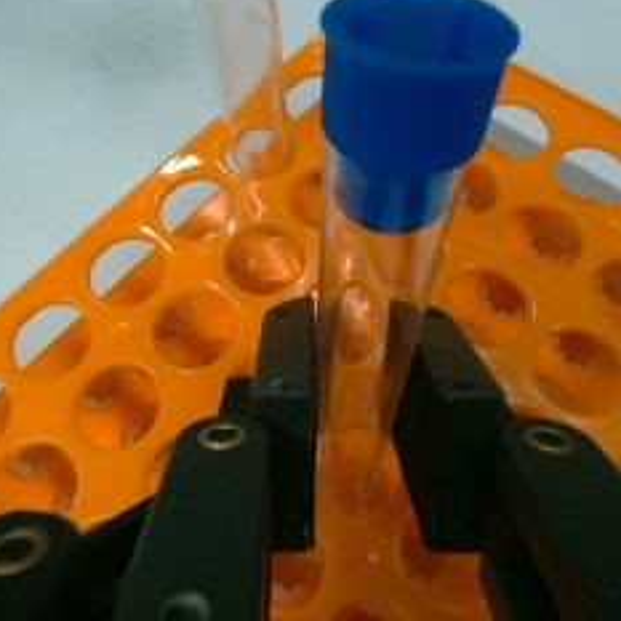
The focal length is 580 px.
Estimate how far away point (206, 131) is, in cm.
14.9
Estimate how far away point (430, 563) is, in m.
0.089
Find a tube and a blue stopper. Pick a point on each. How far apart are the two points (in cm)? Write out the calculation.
Tube: at (241, 49), depth: about 10.9 cm
Blue stopper: at (419, 41), depth: about 4.9 cm
Difference across the image: about 3.3 cm
Depth difference = 10.9 - 4.9 = 6.0 cm
Straight-line distance = sqrt(difference across the image^2 + depth difference^2) = sqrt(3.3^2 + 6.0^2) = 6.8 cm
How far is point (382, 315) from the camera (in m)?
0.063
